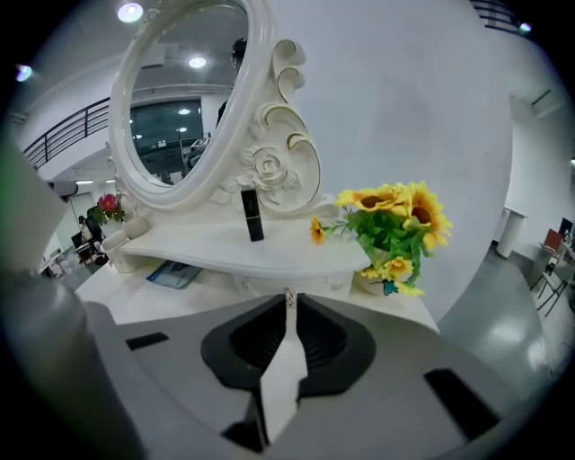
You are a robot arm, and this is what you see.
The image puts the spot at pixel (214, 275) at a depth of 25.7 centimetres.
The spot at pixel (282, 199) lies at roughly 23.5 centimetres from the camera.
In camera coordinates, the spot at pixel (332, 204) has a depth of 23.1 centimetres.
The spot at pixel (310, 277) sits 13.3 centimetres from the camera.
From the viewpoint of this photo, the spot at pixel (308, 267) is 13.7 centimetres away.
